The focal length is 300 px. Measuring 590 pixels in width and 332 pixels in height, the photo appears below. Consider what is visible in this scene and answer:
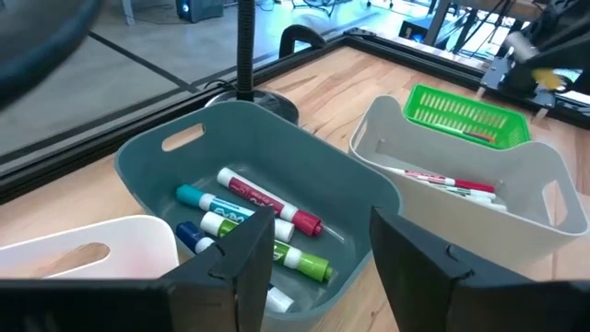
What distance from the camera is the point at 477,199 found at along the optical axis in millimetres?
338

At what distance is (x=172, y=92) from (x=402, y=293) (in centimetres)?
228.9

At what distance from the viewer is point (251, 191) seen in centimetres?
30.8

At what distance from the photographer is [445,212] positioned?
25.4 centimetres

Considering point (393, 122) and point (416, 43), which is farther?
point (416, 43)

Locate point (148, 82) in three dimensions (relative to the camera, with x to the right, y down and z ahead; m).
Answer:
(-1.085, -0.632, 2.174)

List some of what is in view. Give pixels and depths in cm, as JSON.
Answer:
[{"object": "teal tray", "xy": [249, 184], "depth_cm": 31.2}]

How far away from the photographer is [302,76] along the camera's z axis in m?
0.558

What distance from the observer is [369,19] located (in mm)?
3649

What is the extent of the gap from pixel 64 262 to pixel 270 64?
0.426 m

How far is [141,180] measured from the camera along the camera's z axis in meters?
0.256

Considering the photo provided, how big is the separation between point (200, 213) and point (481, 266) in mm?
268

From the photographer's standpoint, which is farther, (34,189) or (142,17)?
(142,17)

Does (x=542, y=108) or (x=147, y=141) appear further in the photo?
(x=542, y=108)

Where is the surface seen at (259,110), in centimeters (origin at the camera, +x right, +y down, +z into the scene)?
(-3.8, -6.0, 30.6)

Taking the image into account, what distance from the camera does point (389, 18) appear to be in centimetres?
376.8

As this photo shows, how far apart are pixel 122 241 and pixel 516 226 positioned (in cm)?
29.2

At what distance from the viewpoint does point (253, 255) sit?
72 millimetres
